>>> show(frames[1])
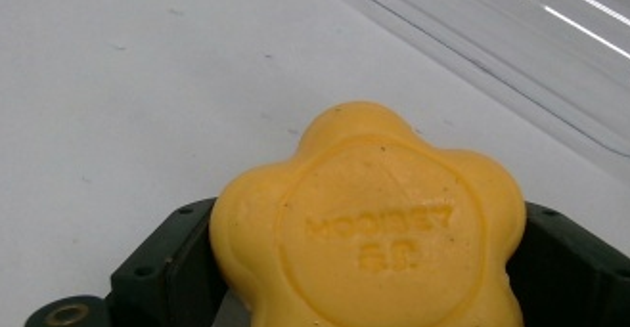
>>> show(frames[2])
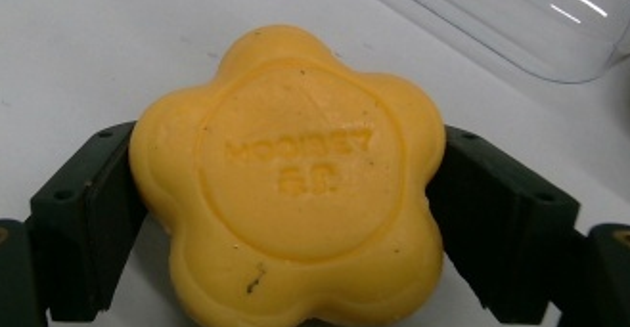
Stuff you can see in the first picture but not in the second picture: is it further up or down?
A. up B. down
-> A
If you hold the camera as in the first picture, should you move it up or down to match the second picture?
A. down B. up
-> A
